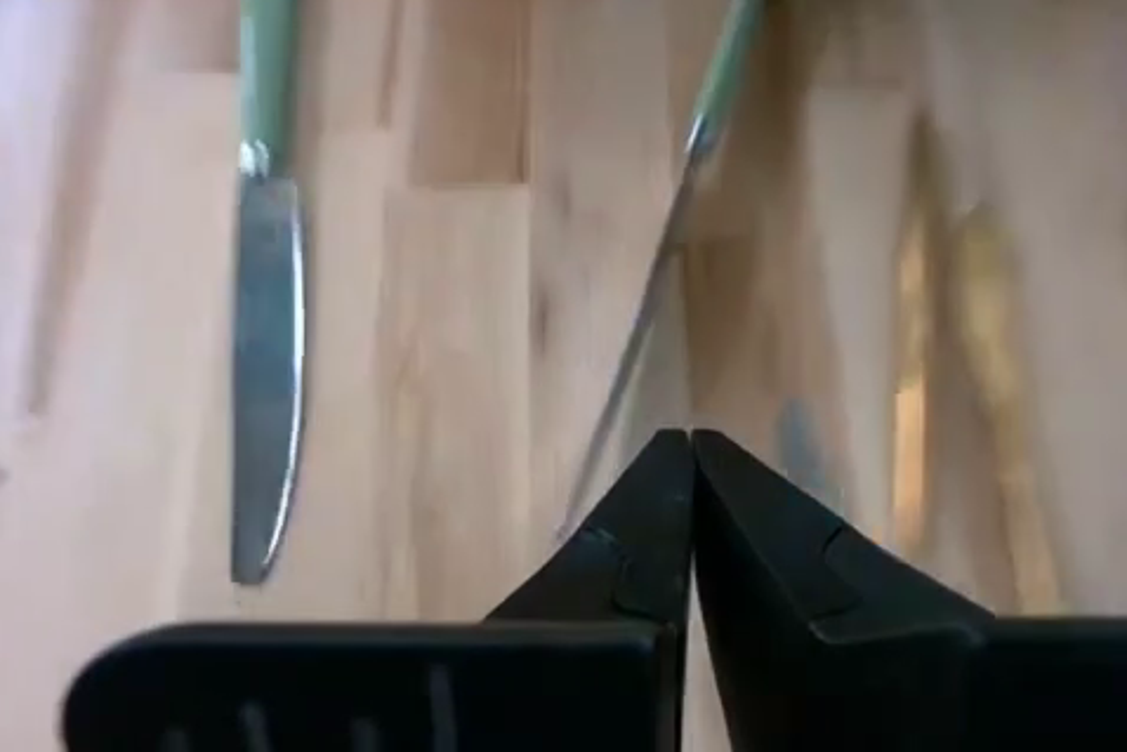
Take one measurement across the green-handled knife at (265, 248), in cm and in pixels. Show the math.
Physical span ≈ 2.0 cm
Edges: (237, 248), (303, 249)
Span in the image = √((303 - 237)² + (249 - 248)²) = 66 px
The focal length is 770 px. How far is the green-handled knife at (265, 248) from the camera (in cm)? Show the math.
Depth = focal length × physical span / span in the image = 770 × 2.0 / 66 = 23.3 cm
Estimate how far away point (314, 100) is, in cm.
24.7
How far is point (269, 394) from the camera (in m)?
0.21
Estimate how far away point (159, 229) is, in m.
0.23
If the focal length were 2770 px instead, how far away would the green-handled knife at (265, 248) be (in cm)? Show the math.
Depth = focal length × physical span / span in the image = 2770 × 2.0 / 66 = 83.9 cm
